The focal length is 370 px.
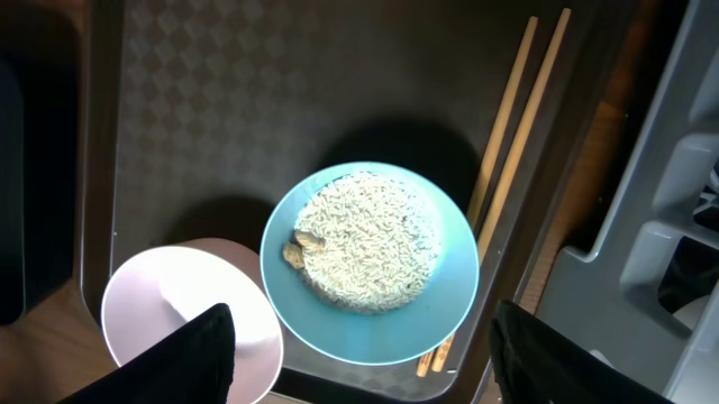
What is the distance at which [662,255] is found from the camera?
168 mm

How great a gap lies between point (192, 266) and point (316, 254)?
3.58 inches

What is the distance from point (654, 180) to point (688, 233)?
0.093ft

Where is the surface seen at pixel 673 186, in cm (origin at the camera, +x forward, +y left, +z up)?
(16.2, -14.3, 0.6)

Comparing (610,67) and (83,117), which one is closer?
(610,67)

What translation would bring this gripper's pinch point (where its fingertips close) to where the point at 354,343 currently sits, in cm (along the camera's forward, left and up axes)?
(12.6, 0.1, -5.3)

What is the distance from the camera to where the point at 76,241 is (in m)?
0.268

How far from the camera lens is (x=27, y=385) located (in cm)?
32.0

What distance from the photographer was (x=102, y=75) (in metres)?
0.236

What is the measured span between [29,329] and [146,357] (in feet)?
1.137

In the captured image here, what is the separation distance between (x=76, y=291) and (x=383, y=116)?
0.917ft

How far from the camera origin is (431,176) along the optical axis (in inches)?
9.00

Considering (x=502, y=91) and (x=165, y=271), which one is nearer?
(x=502, y=91)

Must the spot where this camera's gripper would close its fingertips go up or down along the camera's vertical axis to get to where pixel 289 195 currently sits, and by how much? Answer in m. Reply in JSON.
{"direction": "up", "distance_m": 0.037}

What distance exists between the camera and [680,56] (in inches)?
6.67

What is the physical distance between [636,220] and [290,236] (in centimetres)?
18.5

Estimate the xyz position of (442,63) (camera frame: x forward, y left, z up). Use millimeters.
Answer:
(213, -50, 80)

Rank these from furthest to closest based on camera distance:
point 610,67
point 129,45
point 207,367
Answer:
1. point 129,45
2. point 610,67
3. point 207,367

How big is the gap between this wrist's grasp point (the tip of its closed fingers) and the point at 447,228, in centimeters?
12.5

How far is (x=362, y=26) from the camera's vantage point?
0.214 m

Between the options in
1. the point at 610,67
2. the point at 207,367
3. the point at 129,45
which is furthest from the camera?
the point at 129,45

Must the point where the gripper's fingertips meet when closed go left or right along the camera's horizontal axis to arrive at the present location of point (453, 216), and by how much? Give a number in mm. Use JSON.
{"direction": "right", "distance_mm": 52}

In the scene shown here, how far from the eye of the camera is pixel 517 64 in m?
0.207

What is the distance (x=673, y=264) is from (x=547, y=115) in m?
0.098

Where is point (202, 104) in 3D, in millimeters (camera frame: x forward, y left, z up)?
(236, 100, 62)

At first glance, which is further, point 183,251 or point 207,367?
point 183,251

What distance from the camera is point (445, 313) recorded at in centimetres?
20.6
